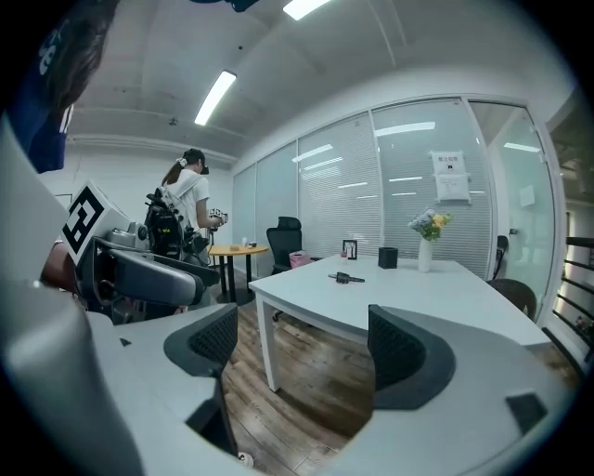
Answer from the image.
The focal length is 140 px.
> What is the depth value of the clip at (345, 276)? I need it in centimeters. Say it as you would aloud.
Fifty-seven centimetres
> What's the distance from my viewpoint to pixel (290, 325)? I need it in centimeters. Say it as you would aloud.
One hundred thirty-one centimetres
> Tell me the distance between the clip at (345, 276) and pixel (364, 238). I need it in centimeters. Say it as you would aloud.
Ninety-six centimetres
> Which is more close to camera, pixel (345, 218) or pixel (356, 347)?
Pixel (356, 347)
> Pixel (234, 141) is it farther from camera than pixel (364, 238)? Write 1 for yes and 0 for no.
1
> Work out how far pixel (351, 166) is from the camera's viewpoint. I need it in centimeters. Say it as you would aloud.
One hundred forty-three centimetres
